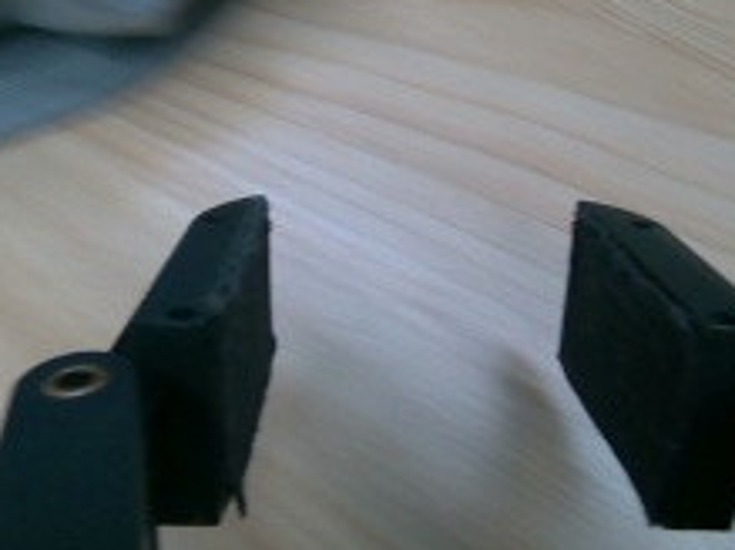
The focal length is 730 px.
[request] What's the camera depth reading for the surface at (x=256, y=169)? [centimetres]
[reply] around 13.8 centimeters
[request] Tell me if the surface at (x=384, y=447) is farther away than the surface at (x=682, y=293). Write 1 for yes and 0 for no.
[reply] 1
[request] Where along the depth axis is the surface at (x=599, y=259), counting from the camera? [centimetres]
[reply] around 8.1 centimeters
[request] How much greater is the camera distance to the surface at (x=276, y=41) than to the surface at (x=481, y=534)? [centimetres]
[reply] around 4.5 centimeters
[request] Estimate the camera's range to the surface at (x=236, y=253). [centimetres]
[reply] around 8.2 centimeters
[request] how far between the surface at (x=384, y=447) and the surface at (x=682, y=293)
[centimetres]
[reply] around 5.8 centimeters
